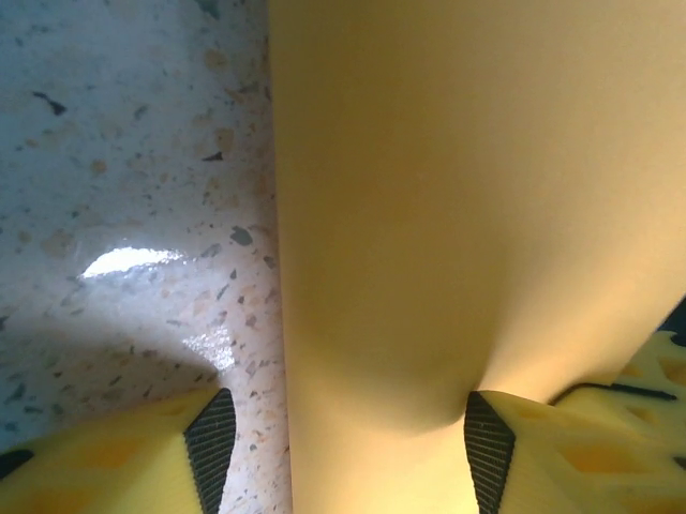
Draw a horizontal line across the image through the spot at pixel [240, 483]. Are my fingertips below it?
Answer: no
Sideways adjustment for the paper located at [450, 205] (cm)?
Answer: right: 1.7
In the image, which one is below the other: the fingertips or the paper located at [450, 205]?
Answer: the fingertips
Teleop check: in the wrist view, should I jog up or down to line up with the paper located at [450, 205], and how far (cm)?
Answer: up: 4.8
